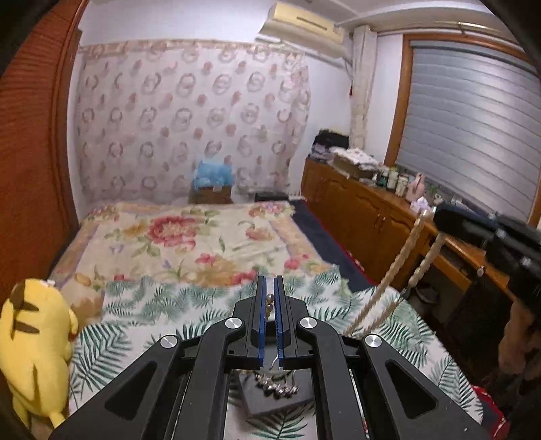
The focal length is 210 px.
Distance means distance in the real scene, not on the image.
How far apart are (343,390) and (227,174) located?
2.00m

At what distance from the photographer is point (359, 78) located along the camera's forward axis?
5.140 ft

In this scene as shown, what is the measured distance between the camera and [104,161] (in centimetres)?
140.1

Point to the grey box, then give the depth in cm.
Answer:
[268,405], 20.7 cm

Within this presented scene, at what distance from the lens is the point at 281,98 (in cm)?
174.0

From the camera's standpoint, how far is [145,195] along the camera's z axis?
5.693 ft

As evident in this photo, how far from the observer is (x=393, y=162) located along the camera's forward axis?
1663mm

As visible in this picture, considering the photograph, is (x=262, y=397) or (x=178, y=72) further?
(x=178, y=72)

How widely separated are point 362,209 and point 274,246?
0.90 m

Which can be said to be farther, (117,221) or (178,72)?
(178,72)

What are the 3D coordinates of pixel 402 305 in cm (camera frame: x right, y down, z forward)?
(31.5, 17.9, 40.0)

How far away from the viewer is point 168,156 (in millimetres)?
1663

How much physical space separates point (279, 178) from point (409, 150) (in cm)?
137.0

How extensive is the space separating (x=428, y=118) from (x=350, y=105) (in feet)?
3.26

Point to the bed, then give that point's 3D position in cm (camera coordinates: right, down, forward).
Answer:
[188, 250], at (-37.4, 9.4, 90.3)

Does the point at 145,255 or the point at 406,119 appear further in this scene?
the point at 406,119

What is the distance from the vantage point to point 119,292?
1.915 ft

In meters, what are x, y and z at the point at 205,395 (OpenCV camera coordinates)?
(-0.019, 0.047, 0.044)

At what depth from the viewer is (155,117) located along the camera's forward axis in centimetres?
142.9
